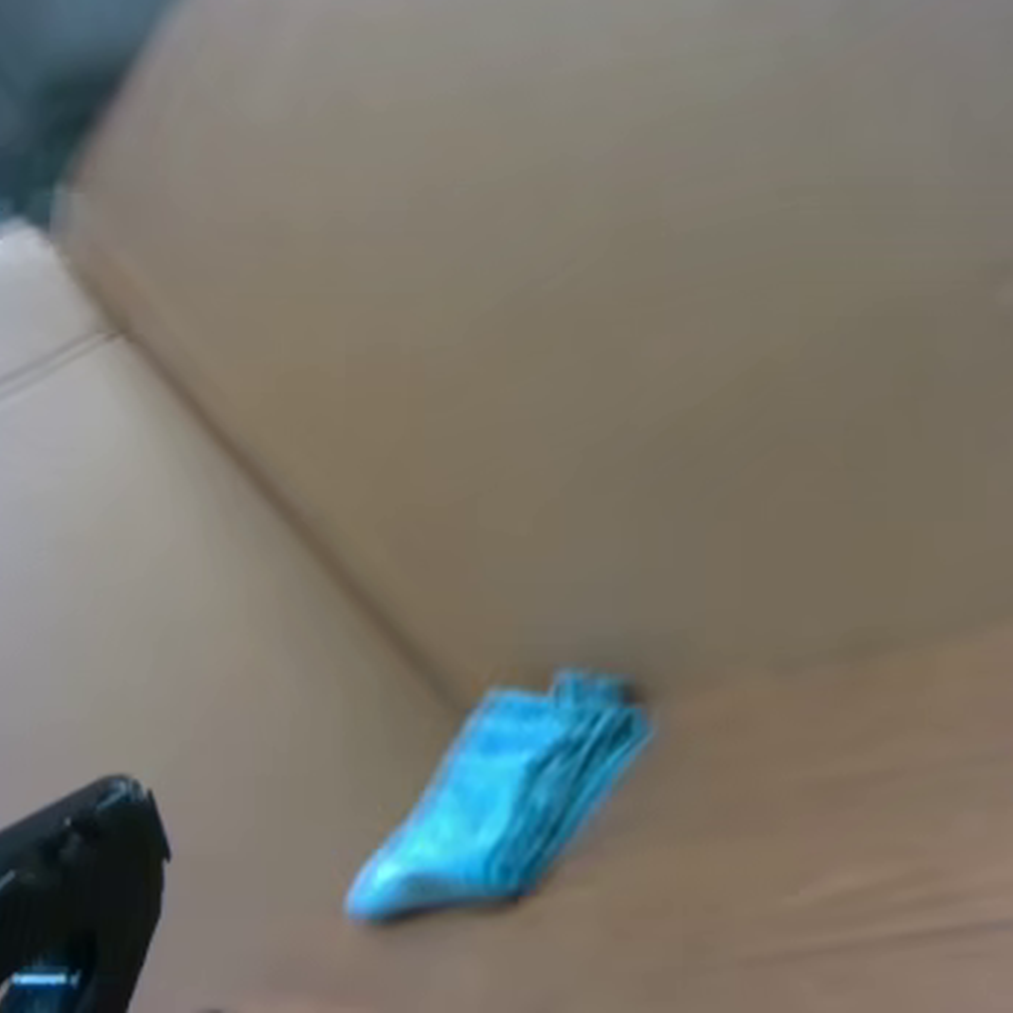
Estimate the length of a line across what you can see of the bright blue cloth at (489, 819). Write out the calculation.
Actual size ≈ 26.6 cm
Edges: (423, 909), (597, 677)
Size in the image = √((597 - 423)² + (909 - 677)²) = 290 px
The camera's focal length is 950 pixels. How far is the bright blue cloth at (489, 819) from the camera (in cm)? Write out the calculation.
Depth = focal length × actual size / size in the image = 950 × 26.6 / 290 = 87.1 cm
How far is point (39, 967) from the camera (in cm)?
7.9
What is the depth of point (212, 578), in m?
1.067
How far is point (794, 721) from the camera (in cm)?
75.6
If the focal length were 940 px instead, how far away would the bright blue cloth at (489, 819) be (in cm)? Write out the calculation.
Depth = focal length × actual size / size in the image = 940 × 26.6 / 290 = 86.2 cm
